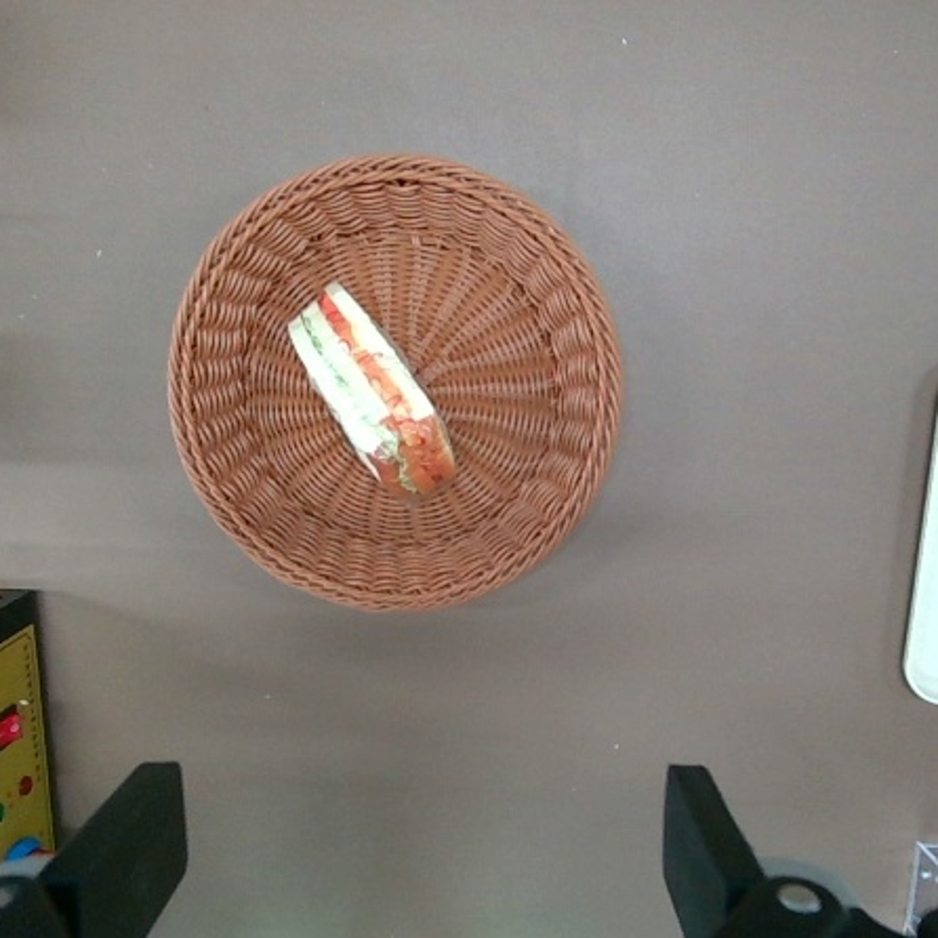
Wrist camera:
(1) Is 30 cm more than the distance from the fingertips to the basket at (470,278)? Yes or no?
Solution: No.
